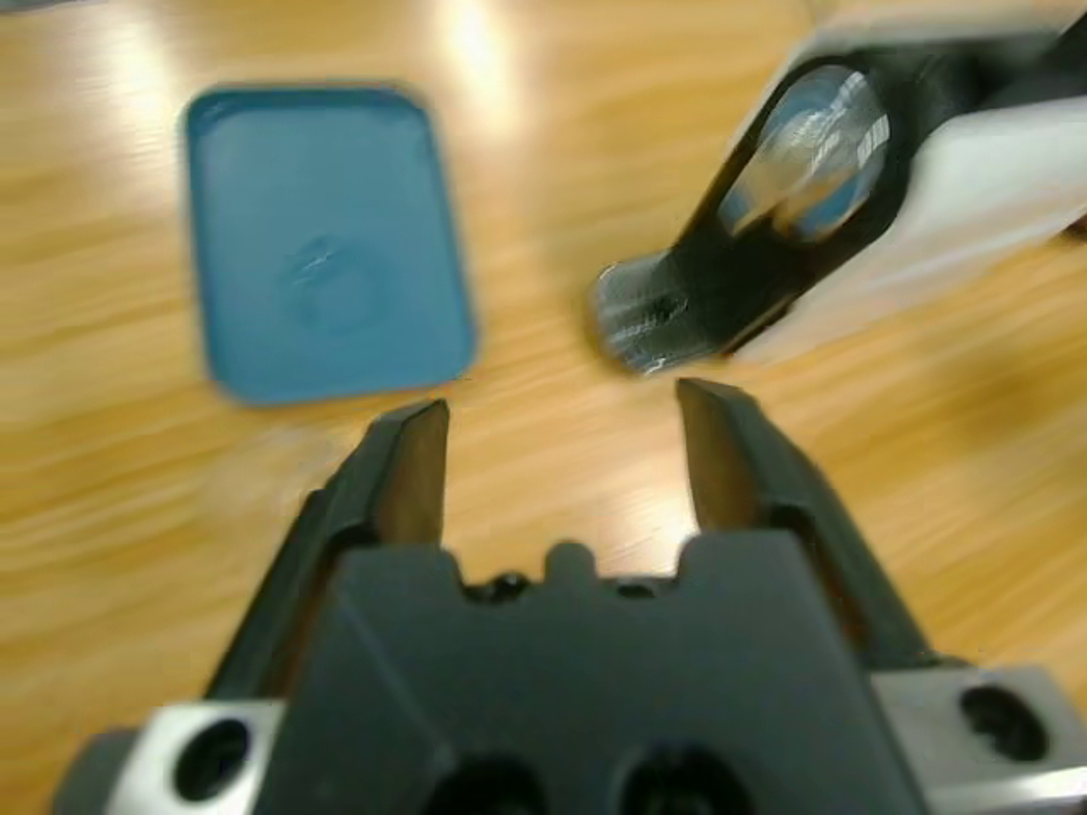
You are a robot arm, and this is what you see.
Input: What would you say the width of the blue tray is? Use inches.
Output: 6.5
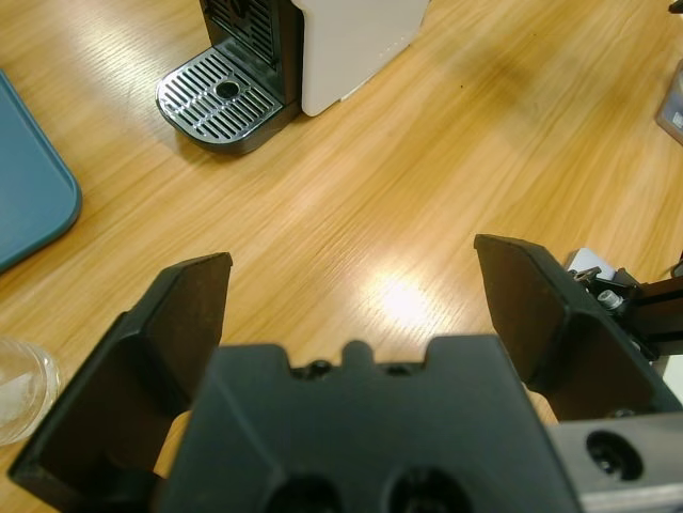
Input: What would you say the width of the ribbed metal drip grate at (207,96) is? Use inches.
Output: 3.1
